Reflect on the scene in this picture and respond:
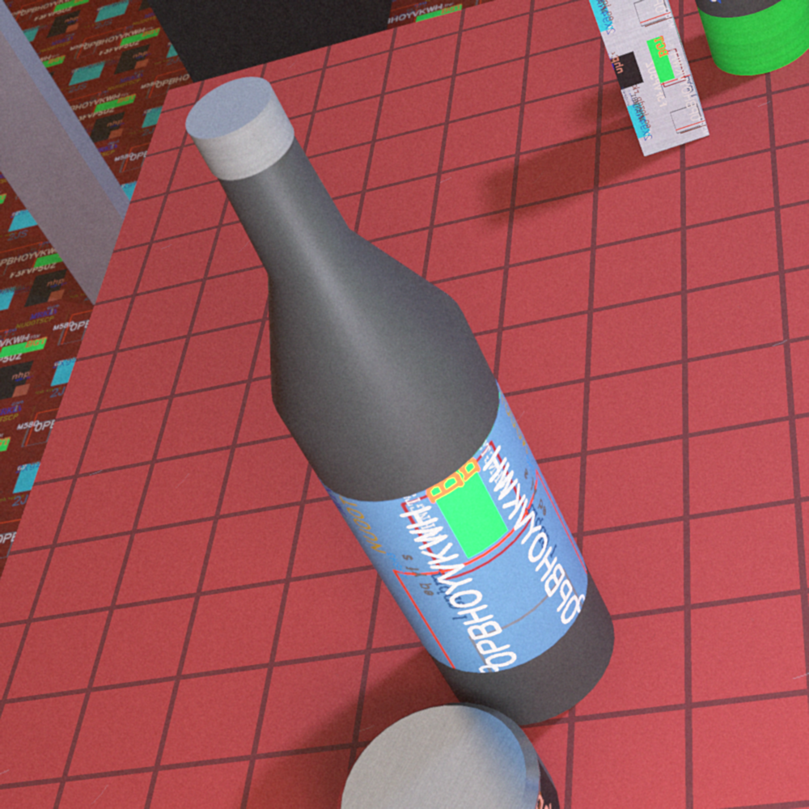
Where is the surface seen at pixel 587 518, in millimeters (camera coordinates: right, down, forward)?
(84, 52, 755)

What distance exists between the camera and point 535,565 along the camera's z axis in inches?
25.07

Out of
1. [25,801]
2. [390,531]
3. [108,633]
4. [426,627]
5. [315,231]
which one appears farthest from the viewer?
[108,633]

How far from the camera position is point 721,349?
31.35 inches

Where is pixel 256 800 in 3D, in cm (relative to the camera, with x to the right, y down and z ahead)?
(-6.4, 17.2, 71.6)

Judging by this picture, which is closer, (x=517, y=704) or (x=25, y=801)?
(x=517, y=704)

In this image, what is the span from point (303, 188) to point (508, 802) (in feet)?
0.82

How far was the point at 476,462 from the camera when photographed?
594 millimetres

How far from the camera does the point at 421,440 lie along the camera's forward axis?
1.887 feet

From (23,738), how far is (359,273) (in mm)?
357

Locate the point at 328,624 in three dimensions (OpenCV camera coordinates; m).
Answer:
(-0.035, 0.102, 0.770)

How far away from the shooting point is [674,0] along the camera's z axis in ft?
3.33

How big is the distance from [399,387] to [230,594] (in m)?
0.28

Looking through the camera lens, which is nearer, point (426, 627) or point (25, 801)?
point (426, 627)

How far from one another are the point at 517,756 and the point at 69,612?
0.30 metres

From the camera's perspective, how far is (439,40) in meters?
1.09

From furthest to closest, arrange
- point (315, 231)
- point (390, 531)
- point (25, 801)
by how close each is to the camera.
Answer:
point (25, 801) → point (390, 531) → point (315, 231)

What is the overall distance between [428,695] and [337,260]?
24.7cm

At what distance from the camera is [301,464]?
2.799ft

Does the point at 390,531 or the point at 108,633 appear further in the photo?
the point at 108,633

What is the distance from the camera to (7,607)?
0.86 metres

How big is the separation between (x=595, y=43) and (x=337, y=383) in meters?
0.52

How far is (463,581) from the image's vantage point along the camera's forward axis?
624 mm
